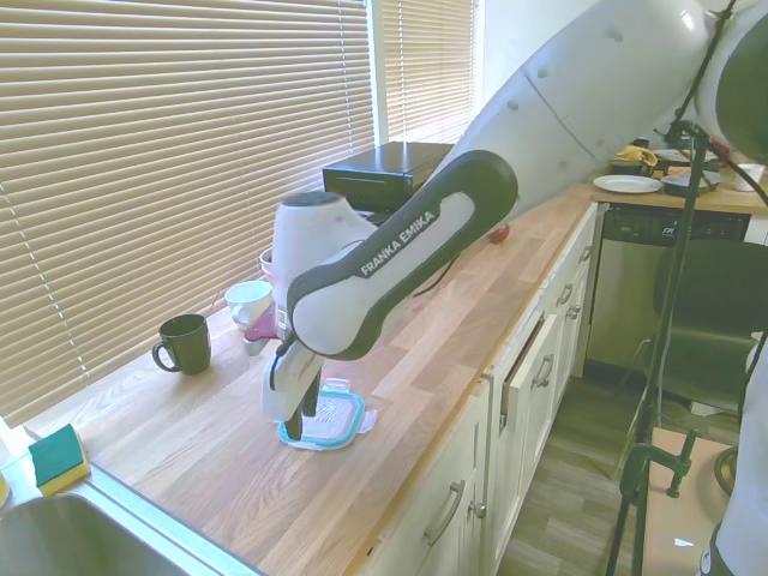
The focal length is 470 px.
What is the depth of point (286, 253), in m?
0.533
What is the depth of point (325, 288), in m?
0.434
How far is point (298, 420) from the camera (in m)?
0.662
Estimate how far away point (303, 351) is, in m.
0.576
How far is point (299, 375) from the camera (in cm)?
58.4
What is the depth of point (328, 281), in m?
0.433
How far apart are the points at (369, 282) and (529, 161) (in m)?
0.167
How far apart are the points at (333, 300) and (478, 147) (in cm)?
18.2
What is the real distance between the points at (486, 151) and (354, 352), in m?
0.216
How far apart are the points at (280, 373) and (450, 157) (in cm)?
31.1
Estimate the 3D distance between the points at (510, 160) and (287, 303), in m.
0.309
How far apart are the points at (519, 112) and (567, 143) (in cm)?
4.5
